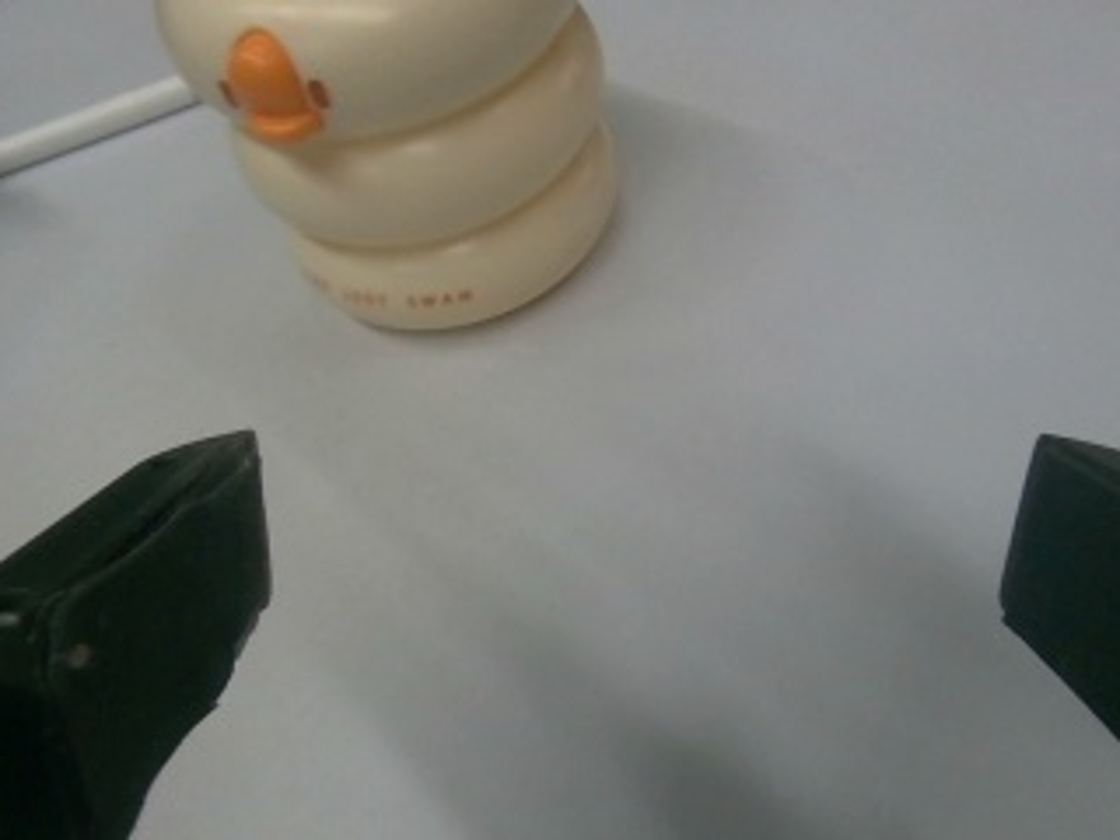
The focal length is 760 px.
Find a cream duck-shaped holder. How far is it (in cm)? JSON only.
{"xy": [414, 106], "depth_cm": 15.8}
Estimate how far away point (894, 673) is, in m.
0.150
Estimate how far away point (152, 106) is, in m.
0.321
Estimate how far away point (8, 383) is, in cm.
24.6
